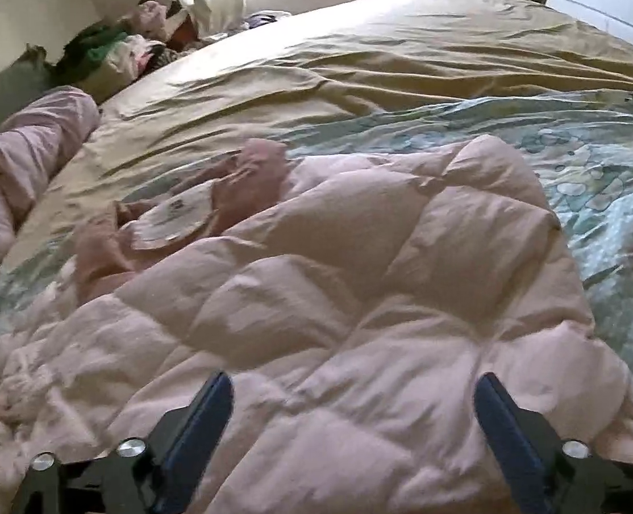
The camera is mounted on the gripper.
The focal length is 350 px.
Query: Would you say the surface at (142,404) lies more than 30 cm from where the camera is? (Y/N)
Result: N
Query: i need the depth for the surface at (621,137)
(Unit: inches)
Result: Around 9 in
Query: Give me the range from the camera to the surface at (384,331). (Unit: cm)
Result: Around 15 cm
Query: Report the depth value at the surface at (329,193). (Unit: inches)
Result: Around 8 in
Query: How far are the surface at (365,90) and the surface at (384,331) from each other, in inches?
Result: Around 13 in
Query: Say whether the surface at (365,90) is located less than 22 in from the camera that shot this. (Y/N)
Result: Y
